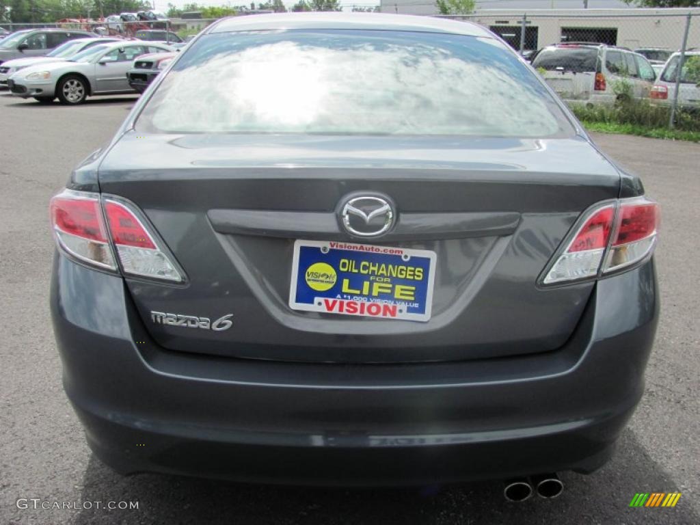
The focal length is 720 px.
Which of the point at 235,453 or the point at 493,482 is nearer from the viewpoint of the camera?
the point at 235,453

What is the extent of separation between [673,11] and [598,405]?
26097mm

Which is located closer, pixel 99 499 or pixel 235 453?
pixel 235 453

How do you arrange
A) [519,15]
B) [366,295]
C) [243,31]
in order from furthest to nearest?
[519,15], [243,31], [366,295]

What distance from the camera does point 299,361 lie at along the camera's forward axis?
194 centimetres

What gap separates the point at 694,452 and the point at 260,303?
197cm

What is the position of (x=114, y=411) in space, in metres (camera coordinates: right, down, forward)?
(-0.65, 0.41, 1.98)

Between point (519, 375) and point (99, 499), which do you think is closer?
point (519, 375)

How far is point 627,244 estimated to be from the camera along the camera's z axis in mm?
2059

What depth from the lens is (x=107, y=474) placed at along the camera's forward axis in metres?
2.66

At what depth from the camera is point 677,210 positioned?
7.02 m

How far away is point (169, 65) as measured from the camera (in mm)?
2980

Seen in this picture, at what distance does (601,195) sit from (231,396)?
3.75 feet

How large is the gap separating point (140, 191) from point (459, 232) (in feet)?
2.81

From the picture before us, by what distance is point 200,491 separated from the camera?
255 cm

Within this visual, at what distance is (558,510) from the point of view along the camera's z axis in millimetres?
2486

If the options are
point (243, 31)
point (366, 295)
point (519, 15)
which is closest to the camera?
point (366, 295)

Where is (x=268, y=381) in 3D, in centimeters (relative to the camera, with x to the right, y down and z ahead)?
(-21, 31, 190)

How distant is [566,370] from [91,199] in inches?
54.4

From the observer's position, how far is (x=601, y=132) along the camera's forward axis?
526 inches

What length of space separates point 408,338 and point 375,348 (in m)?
0.09

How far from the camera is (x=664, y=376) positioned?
3.50 m

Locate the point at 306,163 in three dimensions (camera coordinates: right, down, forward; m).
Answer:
(-0.12, -0.27, 1.93)
